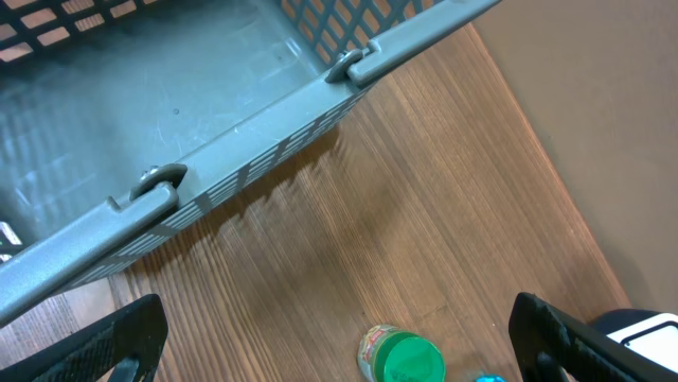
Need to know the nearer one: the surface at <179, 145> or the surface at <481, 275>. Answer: The surface at <179, 145>
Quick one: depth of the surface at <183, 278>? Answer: ~37.4 cm
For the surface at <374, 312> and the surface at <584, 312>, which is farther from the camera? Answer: The surface at <584, 312>
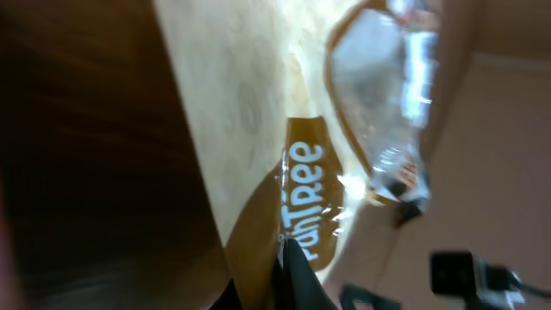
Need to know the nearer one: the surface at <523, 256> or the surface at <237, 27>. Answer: The surface at <237, 27>
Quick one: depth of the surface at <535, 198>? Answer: ~65.4 cm
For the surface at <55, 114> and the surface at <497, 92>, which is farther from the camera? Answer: The surface at <497, 92>
